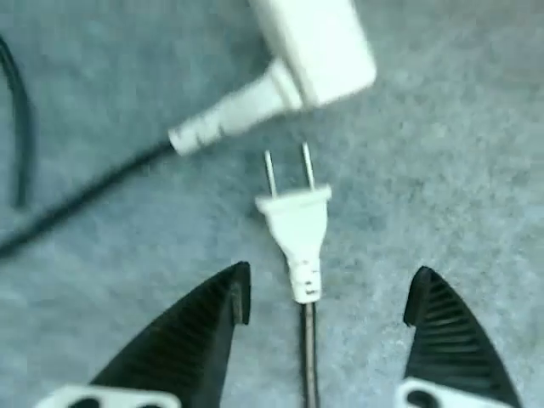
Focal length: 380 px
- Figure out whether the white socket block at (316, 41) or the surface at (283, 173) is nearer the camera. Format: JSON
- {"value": "white socket block at (316, 41)"}
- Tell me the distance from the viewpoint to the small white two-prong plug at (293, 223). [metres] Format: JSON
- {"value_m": 0.129}
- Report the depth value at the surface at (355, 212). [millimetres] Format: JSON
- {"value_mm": 141}
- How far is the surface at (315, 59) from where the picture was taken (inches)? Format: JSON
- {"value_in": 4.2}
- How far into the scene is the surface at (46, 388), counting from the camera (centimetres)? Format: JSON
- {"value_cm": 12.4}
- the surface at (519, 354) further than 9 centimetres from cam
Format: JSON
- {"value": true}
